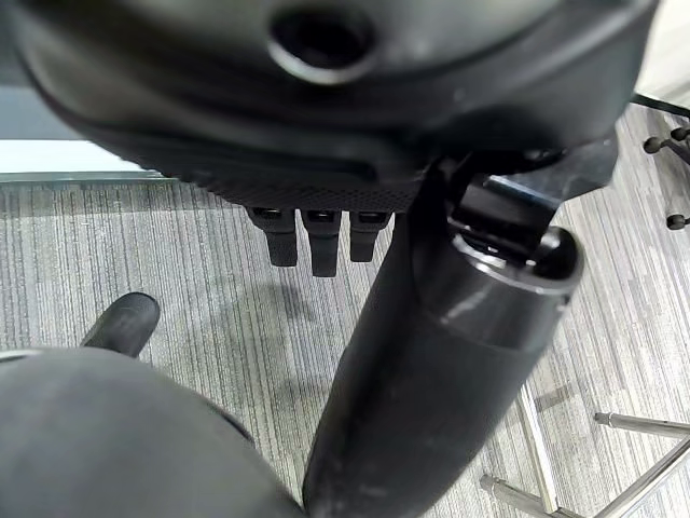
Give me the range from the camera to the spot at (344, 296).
0.623 m.
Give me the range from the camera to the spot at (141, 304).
0.476 m.
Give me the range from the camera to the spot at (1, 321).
0.420 m.
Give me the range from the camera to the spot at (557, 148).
0.057 m.
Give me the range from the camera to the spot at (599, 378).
0.853 m.
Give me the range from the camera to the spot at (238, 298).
0.545 m.
